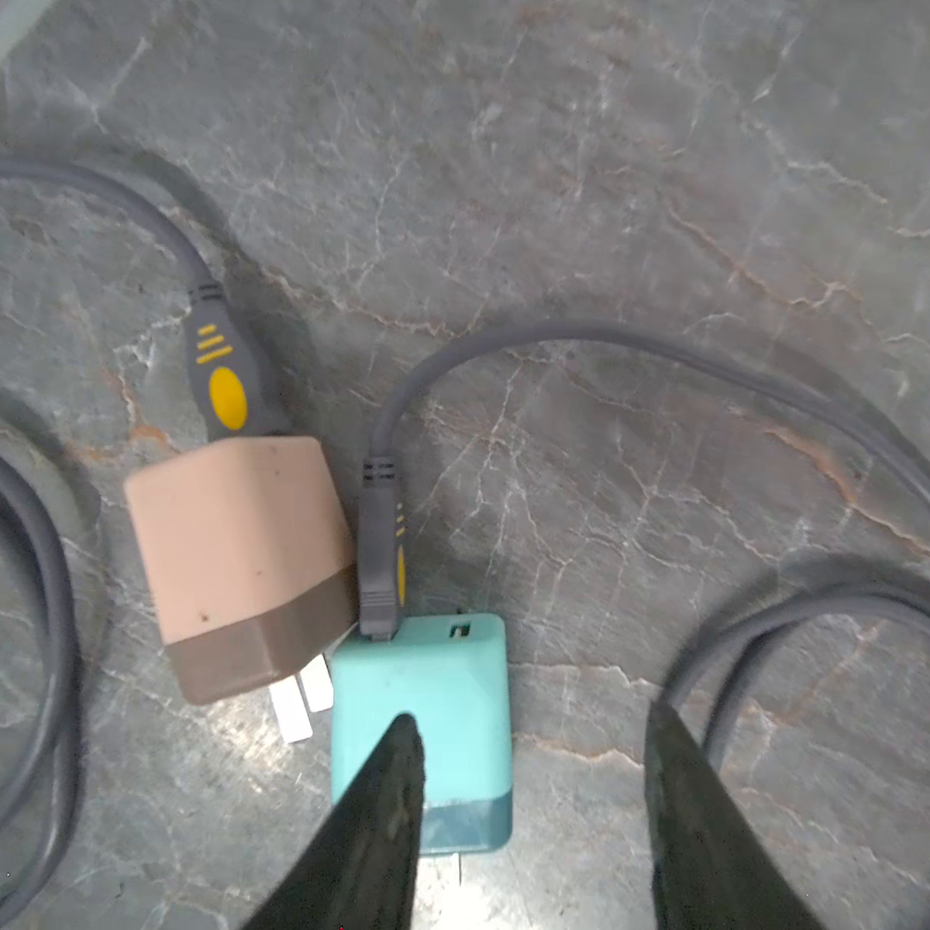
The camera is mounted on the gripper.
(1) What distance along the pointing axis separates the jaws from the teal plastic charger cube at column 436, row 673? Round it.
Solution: approx. 2 cm
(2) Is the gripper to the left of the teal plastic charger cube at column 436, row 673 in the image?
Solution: no
